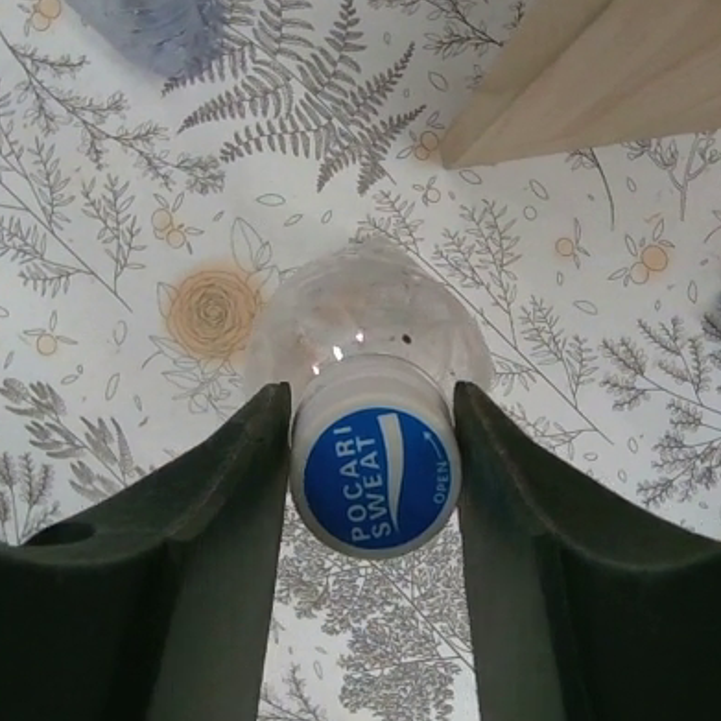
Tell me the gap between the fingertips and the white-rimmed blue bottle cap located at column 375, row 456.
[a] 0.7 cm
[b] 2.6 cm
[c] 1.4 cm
[b] 2.6 cm
